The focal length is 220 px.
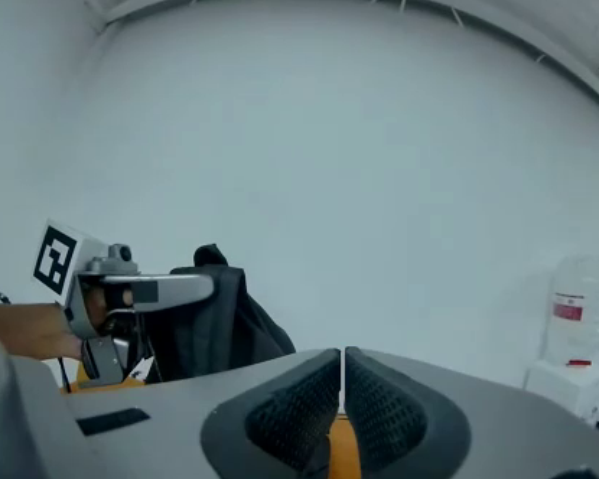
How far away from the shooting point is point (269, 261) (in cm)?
81.9

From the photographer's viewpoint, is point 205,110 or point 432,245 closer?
point 432,245

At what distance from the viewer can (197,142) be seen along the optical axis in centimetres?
90.6

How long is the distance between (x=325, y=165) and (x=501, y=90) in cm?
117.1

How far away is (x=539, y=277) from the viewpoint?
66.4 centimetres

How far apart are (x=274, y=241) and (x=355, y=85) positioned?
78.7 cm

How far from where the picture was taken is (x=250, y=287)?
32.13 inches

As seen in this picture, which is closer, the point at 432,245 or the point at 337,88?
the point at 432,245

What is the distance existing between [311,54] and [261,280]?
1.09 metres

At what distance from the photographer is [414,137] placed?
80.1 cm

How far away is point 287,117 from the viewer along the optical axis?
87.0cm

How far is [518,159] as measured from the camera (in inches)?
28.79

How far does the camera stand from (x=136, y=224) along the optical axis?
0.90 metres

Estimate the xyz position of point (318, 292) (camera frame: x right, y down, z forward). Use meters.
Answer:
(0.066, 0.194, 0.789)

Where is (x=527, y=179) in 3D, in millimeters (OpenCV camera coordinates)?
(1127, -311, 717)

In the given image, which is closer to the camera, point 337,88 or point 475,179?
point 475,179

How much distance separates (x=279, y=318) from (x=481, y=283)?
842 mm
